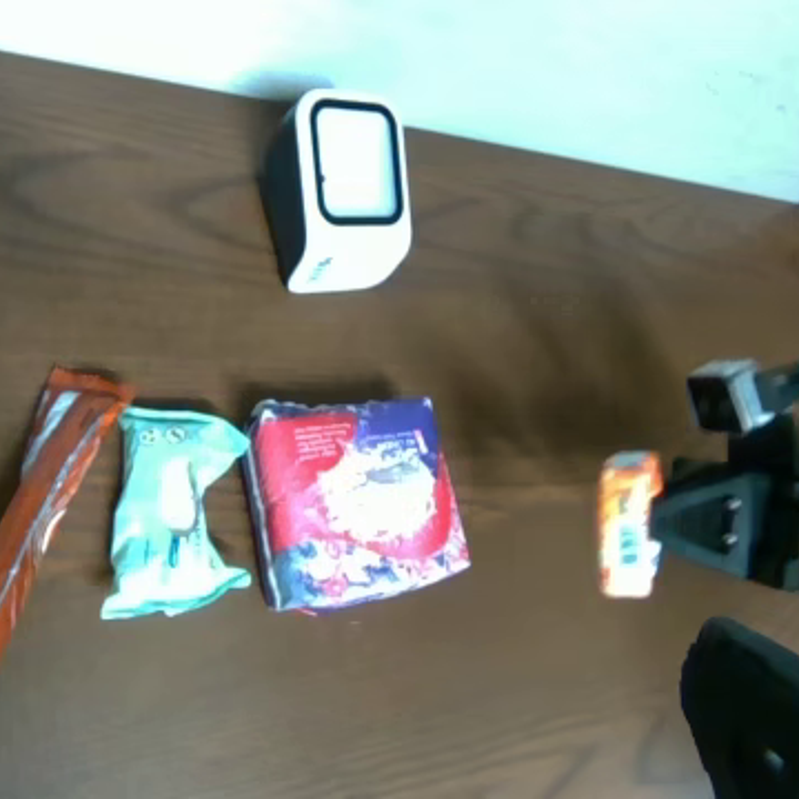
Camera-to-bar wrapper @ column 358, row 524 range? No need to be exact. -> ~432 millimeters
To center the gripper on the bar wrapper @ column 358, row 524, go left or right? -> right
